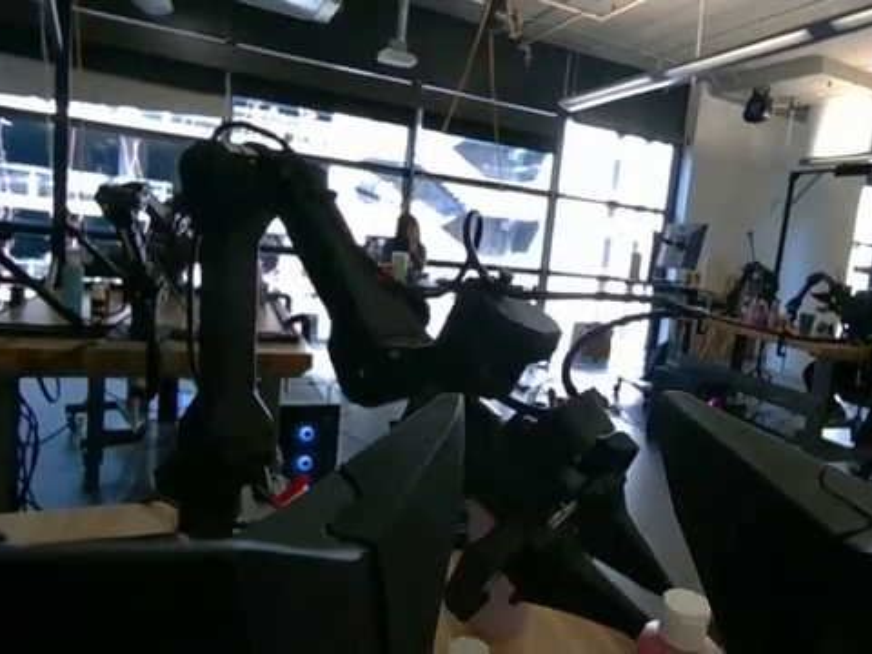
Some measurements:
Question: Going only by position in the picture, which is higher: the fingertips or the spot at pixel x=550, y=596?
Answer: the fingertips

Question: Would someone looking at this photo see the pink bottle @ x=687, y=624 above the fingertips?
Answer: no

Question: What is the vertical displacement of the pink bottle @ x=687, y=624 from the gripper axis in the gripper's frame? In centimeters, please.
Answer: 22.1 down

